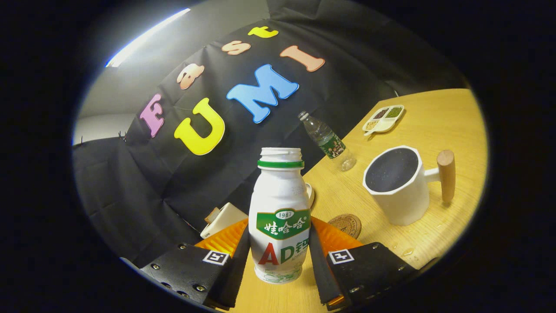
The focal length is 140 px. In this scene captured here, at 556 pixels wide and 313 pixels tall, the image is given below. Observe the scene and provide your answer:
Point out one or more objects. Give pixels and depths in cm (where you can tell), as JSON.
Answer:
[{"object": "wooden table", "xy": [438, 121]}, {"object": "white juice bottle", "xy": [280, 225], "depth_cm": 9.5}, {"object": "white cup", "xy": [397, 191], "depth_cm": 9.6}, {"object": "white divided dish", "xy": [384, 118], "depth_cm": 39.5}, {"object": "clear plastic water bottle", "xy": [328, 143]}, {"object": "round cork coaster", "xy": [346, 225], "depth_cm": 20.7}]

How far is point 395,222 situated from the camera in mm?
129

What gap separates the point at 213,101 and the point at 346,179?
74.9 centimetres

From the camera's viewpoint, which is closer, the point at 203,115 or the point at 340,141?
the point at 340,141

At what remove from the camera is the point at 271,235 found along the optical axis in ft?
0.31

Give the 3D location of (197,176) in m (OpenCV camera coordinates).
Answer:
(-0.480, 0.095, 0.698)

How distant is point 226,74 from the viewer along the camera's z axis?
60.9 centimetres

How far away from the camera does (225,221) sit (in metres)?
0.40

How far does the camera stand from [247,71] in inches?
24.18

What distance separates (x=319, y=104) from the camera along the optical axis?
66.0 cm

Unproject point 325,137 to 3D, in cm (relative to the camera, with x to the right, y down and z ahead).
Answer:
(11.3, -7.3, 35.8)

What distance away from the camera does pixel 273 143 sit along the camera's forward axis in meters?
0.69

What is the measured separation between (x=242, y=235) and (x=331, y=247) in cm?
7.0

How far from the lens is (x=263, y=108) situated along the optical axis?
655 mm

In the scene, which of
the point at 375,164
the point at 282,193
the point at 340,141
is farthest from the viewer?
the point at 340,141

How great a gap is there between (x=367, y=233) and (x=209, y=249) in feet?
0.69

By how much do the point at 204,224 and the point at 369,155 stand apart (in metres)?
0.96

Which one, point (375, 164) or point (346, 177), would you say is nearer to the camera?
point (375, 164)
